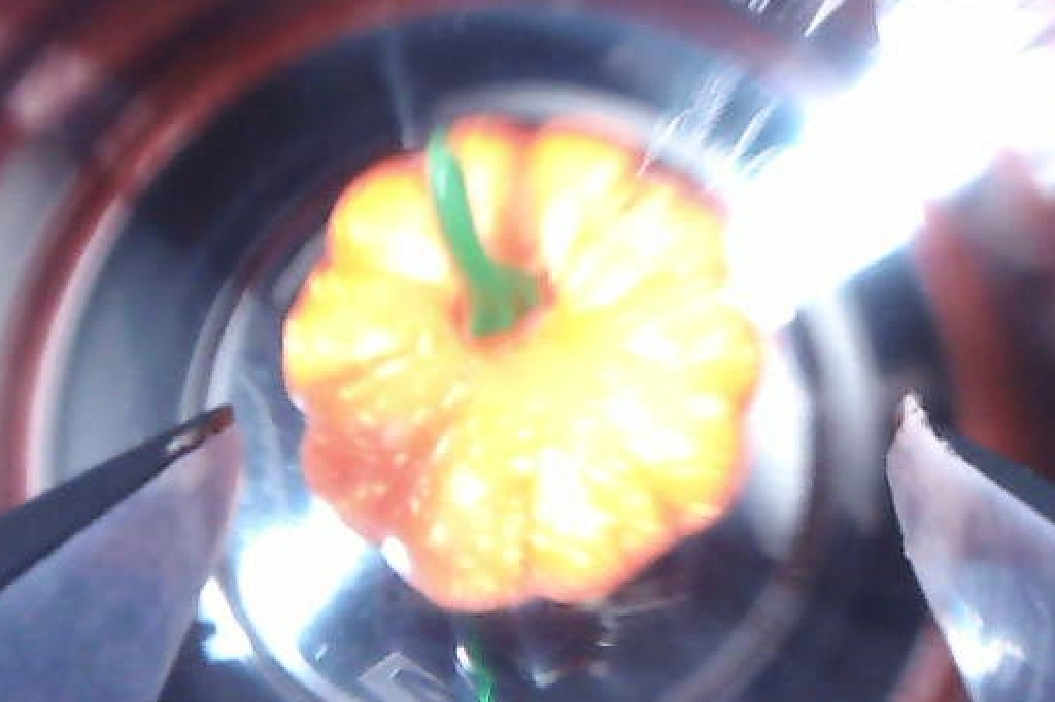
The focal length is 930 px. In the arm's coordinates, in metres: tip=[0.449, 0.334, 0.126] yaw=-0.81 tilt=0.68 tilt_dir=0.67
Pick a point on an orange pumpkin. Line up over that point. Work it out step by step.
Orange pumpkin: pixel (526, 429)
Going straight down, the gripper lands at: (566, 432)
Error right in the image ≈ -0.006 m
Error up in the image ≈ 0.001 m
Image right, in the arm's axes = (cos(yaw), sin(yaw)) = (cos(-0.81), sin(-0.81)) = (0.689, -0.724)
Image up, in the arm's axes = (-sin(yaw), cos(yaw)) = (0.724, 0.689)
Move = error right × image right + error up × image up = -0.006 × (0.689, -0.724) + 0.001 × (0.724, 0.689) = (-0.003, 0.005) m
New position = tip + move = (0.449, 0.334) + (-0.003, 0.005) = (0.446, 0.339) m
Distance to move = √((-0.003)² + 0.005²) = 0.006 m
Lined up before the move (within 0.02 m)? 0.006 < 0.02, so yes
